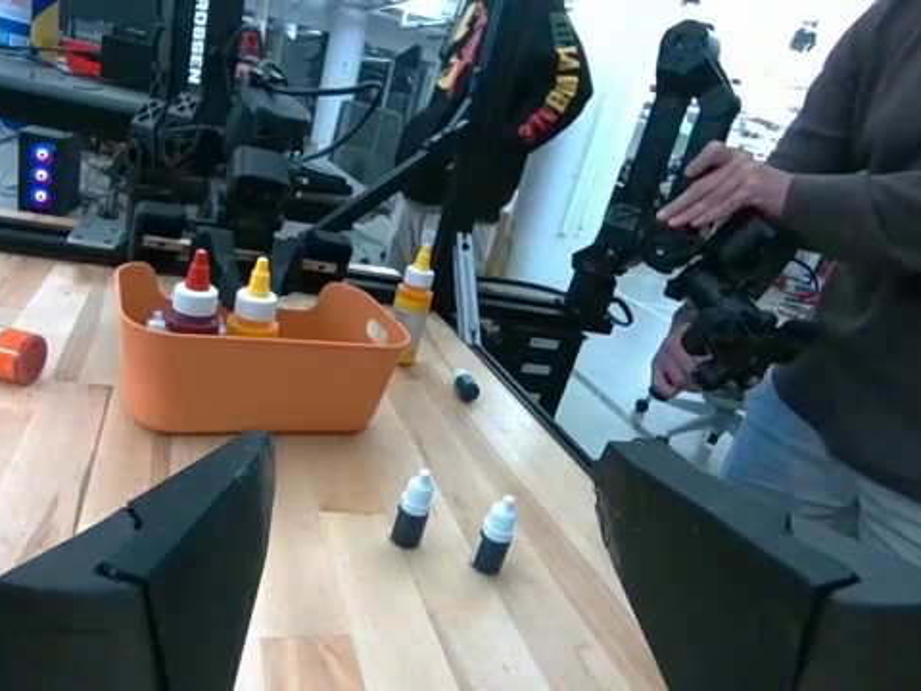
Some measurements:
**Question:** Is the yellow bottle at (254, 319) leftward or rightward of the gripper?
**Answer:** Aligning the TCP with the yellow bottle at (254, 319) requires a shift to the left.

**Question:** How far forward until the jaws are level with the yellow bottle at (254, 319), in centimeters?
**Answer:** The gripper's remaining advance to be level with the yellow bottle at (254, 319) is 33.0 centimetres.

